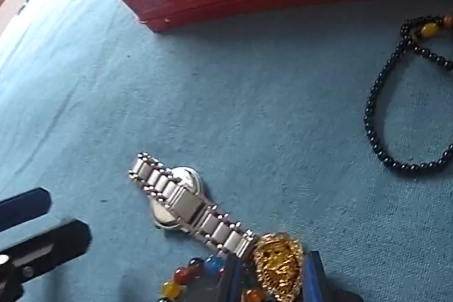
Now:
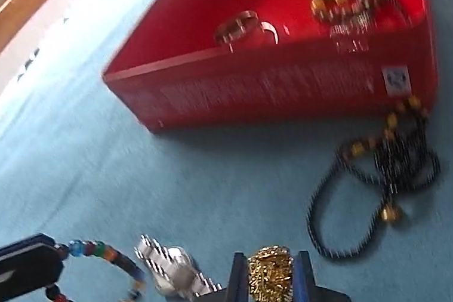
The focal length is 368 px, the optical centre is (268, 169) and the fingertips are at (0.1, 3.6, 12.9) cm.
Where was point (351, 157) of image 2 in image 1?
[421, 38]
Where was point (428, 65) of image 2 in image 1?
out of view
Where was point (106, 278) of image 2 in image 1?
[95, 211]
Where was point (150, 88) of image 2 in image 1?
out of view
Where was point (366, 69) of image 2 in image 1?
out of view
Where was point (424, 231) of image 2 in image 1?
out of view
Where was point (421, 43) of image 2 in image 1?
out of view
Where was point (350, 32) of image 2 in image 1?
out of view
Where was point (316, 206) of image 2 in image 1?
[376, 100]
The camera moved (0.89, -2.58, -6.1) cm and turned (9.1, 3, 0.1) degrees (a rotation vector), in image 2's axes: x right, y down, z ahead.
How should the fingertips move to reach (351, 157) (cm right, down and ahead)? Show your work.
In image 1: (421, 38)
Lens distortion: too large to triangulate
Depth ~ 21.6 cm
Right of the camera = (x - centre x) * depth / focal length = (351 - 268) * 21.6 / 368 = 4.9 cm
Down from the camera = (y - centre y) * depth / focal length = (157 - 169) * 21.6 / 368 = -0.7 cm
Offset = (right, down, depth) - fingertips = (4.9, -0.7, 21.6) - (0.1, 3.6, 12.9) = (4.8, -4.3, 8.7) cm
Would closing now pinch that exact spot? no
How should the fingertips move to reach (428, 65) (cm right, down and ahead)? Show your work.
In image 1: out of view, so can't triangulate
Depth ~ 18.7 cm
Right of the camera ~ 9.0 cm
Down from the camera ~ -5.8 cm
Offset = (right, down, depth) - fingertips = (9.0, -5.8, 18.7) - (0.1, 3.6, 12.9) = (8.9, -9.4, 5.8) cm
Would closing now pinch that exact spot? no
